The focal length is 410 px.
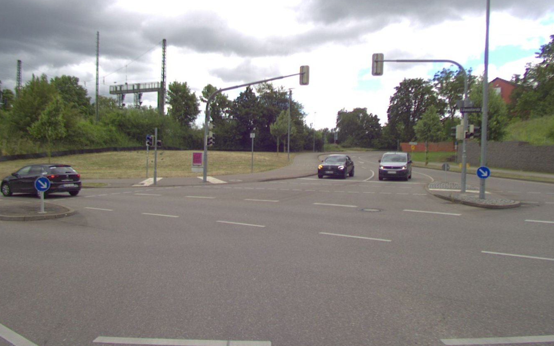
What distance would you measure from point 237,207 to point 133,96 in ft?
218

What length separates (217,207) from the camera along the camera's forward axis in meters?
13.8

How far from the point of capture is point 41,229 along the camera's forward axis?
9.71 metres

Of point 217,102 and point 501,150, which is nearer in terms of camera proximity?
point 501,150

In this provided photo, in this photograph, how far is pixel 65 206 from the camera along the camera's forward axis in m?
14.9

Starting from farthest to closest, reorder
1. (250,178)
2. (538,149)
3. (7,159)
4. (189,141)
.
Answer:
(189,141) > (538,149) > (7,159) > (250,178)

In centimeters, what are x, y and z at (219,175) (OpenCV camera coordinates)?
(-414, 14, 2938)

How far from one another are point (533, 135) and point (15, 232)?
158 feet

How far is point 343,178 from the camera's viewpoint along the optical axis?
2810 cm

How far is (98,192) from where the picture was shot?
20.7m

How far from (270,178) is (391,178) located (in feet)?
25.6

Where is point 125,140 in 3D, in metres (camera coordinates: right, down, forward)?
(-19.46, -4.12, 51.94)

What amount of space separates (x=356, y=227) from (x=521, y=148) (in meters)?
39.0

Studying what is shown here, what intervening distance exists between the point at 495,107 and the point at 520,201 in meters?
24.0

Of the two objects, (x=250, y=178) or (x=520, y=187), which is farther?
(x=250, y=178)

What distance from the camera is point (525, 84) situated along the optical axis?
220 ft

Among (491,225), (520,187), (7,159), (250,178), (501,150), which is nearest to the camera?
(491,225)

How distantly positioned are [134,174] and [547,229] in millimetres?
26248

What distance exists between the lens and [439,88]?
236 feet

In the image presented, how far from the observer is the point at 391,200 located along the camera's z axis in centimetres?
1494

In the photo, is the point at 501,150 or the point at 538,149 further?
the point at 501,150

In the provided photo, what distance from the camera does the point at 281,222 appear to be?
10254 millimetres

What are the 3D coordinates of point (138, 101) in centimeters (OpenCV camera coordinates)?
(-2527, -1276, 7369)
